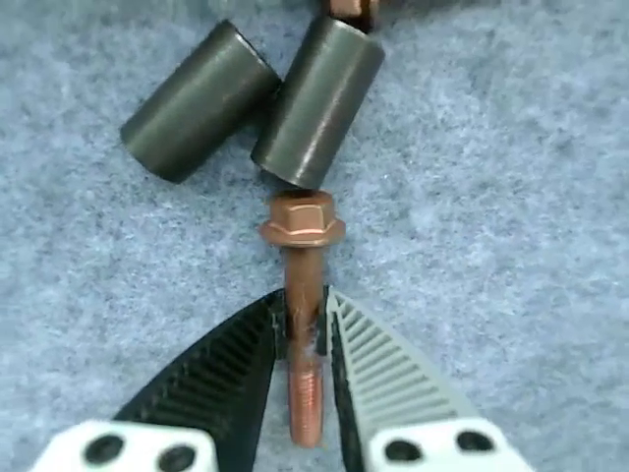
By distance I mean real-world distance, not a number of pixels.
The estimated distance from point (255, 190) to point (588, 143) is 3 inches.
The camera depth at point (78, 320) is 5 inches.
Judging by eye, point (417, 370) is 4 inches from the camera.
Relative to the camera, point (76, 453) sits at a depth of 3 inches.
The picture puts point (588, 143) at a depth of 4 inches.
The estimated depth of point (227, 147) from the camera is 4 inches.
